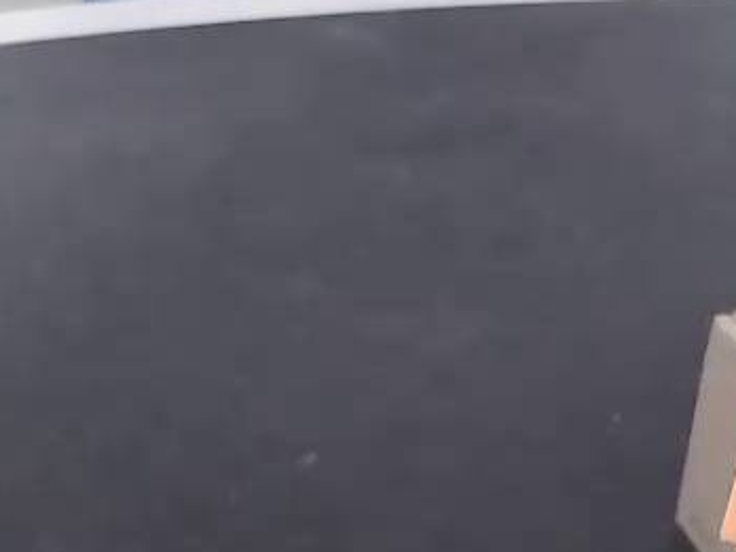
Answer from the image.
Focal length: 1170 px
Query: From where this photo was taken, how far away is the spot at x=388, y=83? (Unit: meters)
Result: About 0.837 m.
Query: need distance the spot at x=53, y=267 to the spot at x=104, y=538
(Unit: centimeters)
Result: Straight line: 21.5 cm.
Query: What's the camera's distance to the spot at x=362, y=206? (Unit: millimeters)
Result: The spot at x=362, y=206 sits about 651 mm away.
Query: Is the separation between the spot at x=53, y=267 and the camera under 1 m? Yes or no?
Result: Yes.
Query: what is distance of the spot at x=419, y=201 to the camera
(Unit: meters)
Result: Looks like 0.660 m.
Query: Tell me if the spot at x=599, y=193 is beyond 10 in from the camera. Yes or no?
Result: Yes.
